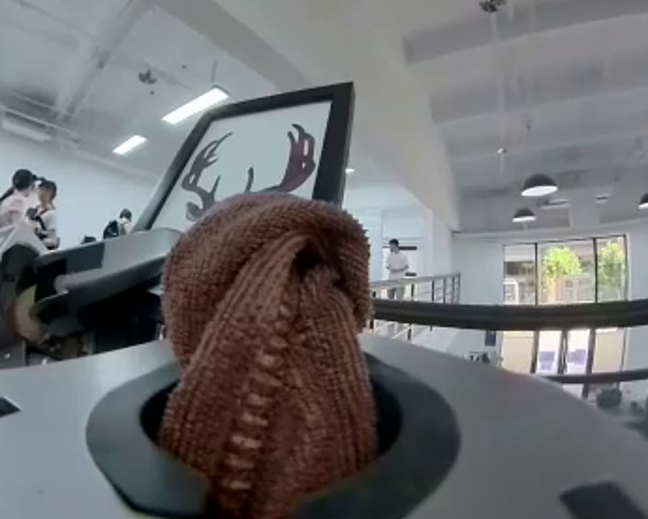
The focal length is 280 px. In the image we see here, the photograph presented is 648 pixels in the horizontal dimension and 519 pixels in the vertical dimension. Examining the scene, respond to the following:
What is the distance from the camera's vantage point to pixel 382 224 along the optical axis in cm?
632.4

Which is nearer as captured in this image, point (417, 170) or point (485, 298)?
point (417, 170)

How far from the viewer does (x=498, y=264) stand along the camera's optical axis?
713.4 cm

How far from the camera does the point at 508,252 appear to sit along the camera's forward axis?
7109 millimetres

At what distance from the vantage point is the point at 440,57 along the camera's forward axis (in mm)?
2943

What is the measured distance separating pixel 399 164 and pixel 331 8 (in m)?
1.819

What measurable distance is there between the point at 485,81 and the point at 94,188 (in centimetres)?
809.5

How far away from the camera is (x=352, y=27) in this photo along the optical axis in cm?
186.9

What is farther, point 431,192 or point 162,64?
point 431,192

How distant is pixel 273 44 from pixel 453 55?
3.046 metres

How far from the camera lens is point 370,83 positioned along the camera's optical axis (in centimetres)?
220.6

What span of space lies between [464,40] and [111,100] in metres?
5.925

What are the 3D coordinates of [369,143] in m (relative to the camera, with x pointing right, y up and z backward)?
(0.433, 1.024, -2.435)

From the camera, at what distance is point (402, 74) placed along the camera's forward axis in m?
3.066

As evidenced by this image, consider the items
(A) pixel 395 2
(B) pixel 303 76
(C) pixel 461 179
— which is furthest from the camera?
(C) pixel 461 179

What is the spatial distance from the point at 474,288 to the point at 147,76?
27.133 feet

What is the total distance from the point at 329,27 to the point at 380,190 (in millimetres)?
4947

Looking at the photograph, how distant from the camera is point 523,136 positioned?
4.502m

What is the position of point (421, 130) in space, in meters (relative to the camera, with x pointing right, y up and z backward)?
(1.470, 1.785, -3.783)

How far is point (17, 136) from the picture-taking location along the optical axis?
11.586 ft

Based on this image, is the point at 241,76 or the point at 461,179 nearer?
the point at 241,76

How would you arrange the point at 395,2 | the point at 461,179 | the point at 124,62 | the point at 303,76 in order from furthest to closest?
the point at 461,179 → the point at 124,62 → the point at 395,2 → the point at 303,76

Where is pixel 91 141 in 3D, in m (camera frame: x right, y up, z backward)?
(-5.225, 2.393, -4.692)
